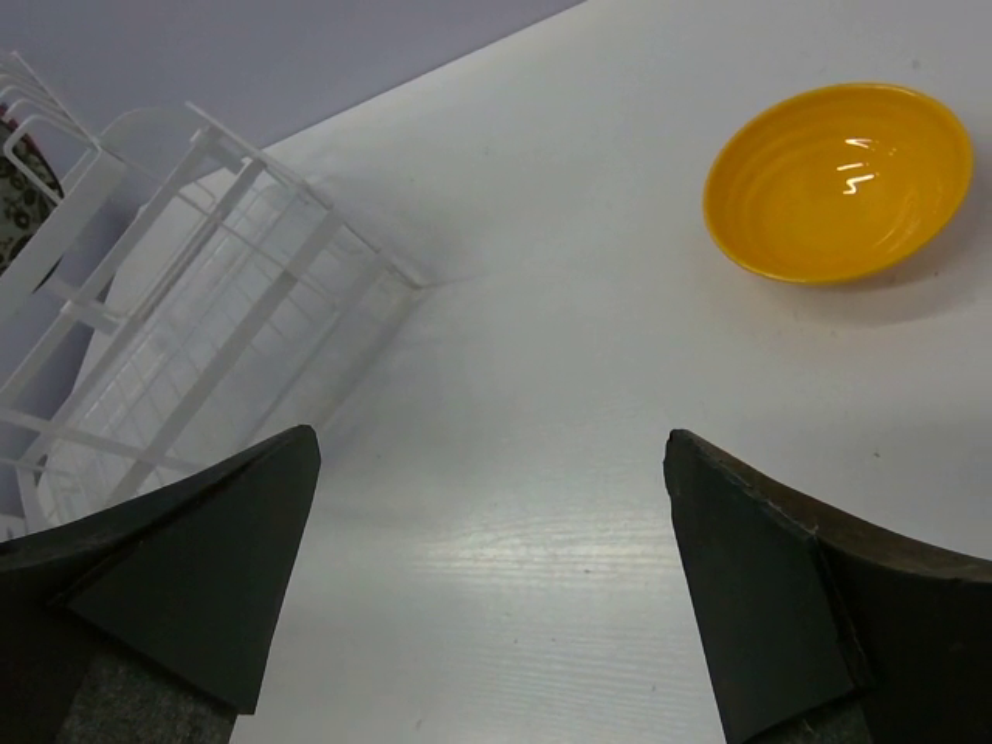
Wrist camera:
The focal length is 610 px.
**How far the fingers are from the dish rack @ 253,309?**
0.330 metres

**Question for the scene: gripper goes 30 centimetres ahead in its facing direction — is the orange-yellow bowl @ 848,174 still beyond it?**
no

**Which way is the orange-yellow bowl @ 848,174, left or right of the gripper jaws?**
right

